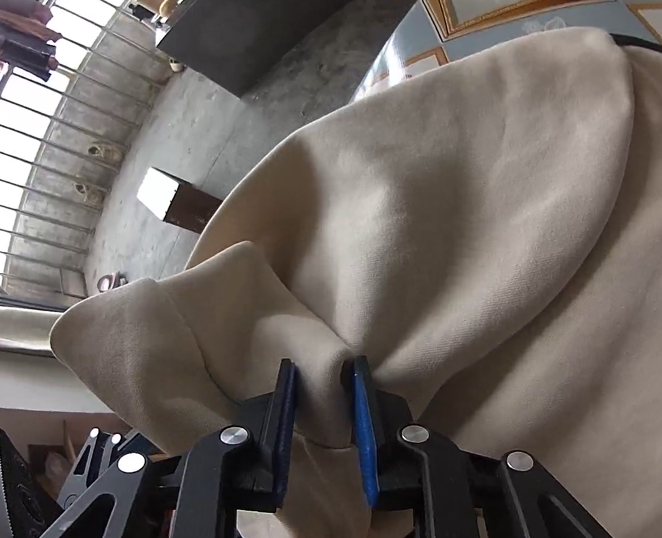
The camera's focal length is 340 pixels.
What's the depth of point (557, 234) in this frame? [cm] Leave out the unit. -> 10
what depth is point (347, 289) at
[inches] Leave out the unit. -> 5
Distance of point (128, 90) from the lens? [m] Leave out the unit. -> 1.76
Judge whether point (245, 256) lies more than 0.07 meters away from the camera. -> Yes.
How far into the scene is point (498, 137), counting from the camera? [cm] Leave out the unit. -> 12
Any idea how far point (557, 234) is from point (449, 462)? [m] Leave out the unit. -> 0.09
